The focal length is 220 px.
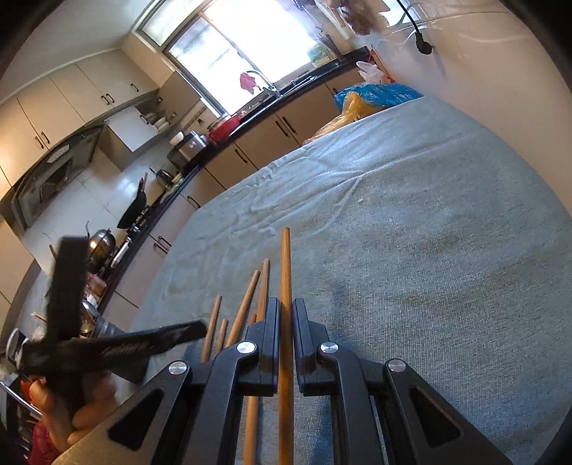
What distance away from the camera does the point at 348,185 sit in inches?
9.51

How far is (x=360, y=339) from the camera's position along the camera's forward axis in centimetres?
12.6

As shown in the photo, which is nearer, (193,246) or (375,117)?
(375,117)

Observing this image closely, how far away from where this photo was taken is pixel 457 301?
98 mm

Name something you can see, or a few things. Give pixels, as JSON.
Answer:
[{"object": "window", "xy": [250, 43]}]

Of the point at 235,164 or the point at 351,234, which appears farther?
the point at 235,164

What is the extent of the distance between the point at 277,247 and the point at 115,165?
1979mm

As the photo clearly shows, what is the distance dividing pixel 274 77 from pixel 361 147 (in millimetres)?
1793

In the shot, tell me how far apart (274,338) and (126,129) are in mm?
1983

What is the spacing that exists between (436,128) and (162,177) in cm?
197.8

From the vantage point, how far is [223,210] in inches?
18.30

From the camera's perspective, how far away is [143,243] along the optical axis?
3.437ft

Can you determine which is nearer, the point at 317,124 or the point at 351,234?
the point at 351,234

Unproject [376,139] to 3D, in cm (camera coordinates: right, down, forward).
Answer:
(13.8, -15.7, 27.2)

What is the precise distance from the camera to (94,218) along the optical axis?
119.6 centimetres

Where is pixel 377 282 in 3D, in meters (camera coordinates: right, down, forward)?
(0.068, 0.025, 0.145)

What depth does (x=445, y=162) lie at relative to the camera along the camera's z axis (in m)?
0.164

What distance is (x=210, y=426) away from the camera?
0.135 feet
